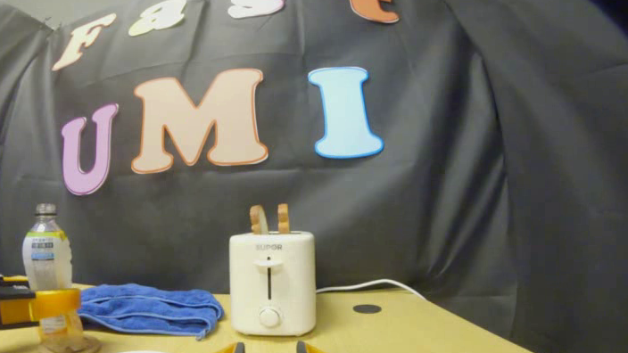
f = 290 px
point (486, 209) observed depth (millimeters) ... 784
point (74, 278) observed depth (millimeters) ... 674
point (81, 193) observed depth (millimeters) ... 749
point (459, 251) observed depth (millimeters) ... 753
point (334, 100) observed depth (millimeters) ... 864
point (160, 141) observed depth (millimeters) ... 809
